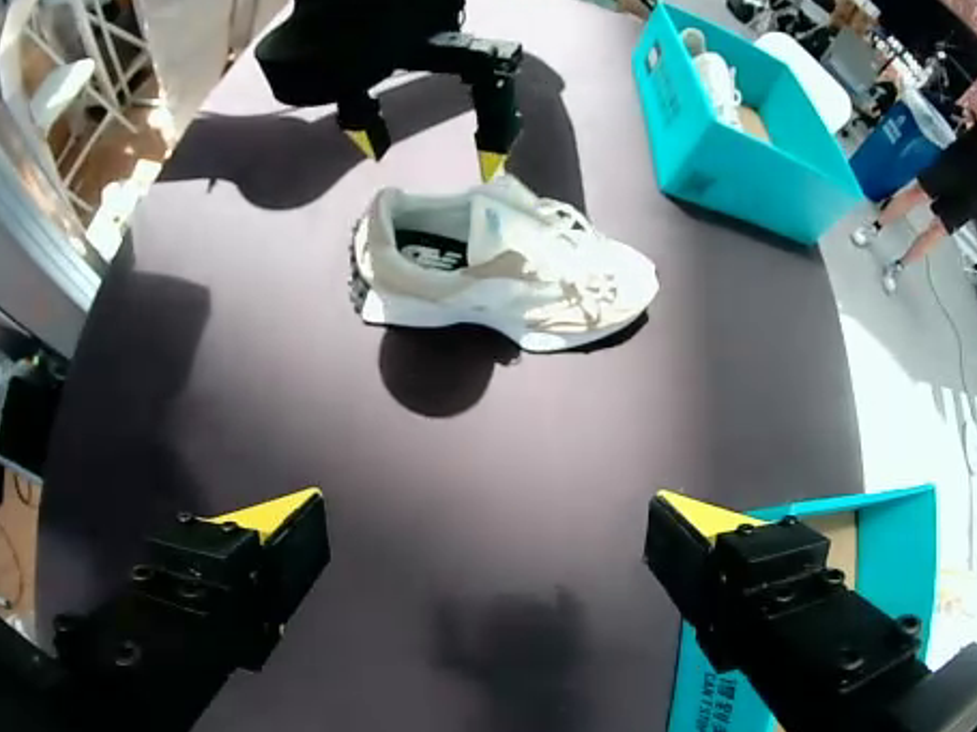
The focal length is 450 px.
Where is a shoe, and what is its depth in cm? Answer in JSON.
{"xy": [505, 258], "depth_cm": 33.5}
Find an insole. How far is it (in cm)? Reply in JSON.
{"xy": [424, 247], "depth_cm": 39.4}
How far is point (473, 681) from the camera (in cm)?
29.5
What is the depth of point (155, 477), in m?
0.304
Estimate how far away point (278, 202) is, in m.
0.437
